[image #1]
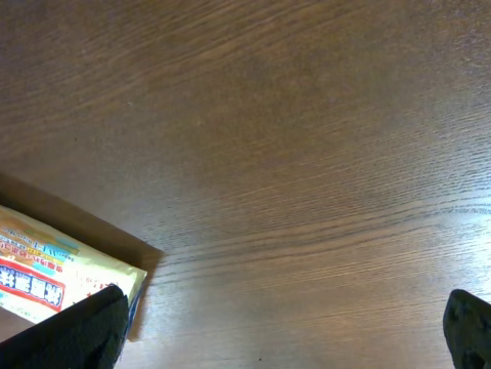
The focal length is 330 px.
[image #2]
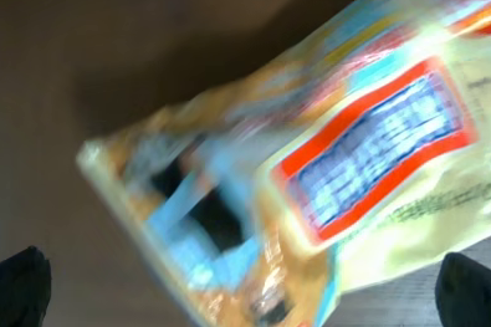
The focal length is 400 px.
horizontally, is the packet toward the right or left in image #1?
Left
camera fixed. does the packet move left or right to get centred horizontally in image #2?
Left
